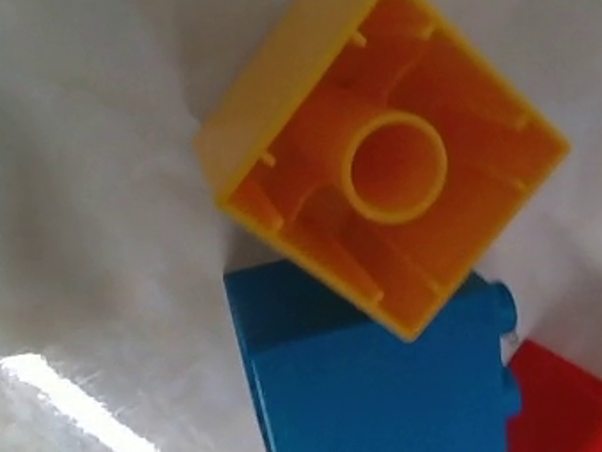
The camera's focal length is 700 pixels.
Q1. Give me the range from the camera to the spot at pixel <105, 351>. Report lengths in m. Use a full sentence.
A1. From the viewpoint of this photo, the spot at pixel <105, 351> is 0.125 m away.

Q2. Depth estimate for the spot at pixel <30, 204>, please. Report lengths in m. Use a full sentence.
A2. Measured from the camera, the spot at pixel <30, 204> is 0.115 m away.

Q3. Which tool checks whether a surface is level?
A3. A spirit level

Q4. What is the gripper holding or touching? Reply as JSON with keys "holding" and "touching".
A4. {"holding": null, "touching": null}

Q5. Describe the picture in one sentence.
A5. An upturned yellow toy brick rests against a blue one, with part of a red piece beside them on a pale, wrinkled surface.

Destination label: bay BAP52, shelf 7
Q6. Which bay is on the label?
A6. Bay BAP52

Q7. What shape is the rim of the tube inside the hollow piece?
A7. The rim of the tube is round.

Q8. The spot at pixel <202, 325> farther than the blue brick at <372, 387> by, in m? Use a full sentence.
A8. The front-to-back separation from the blue brick at <372, 387> back to the spot at pixel <202, 325> is 0.026 m.

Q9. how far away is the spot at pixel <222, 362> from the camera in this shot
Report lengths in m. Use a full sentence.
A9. The scene depth at the spot at pixel <222, 362> is 0.131 m.

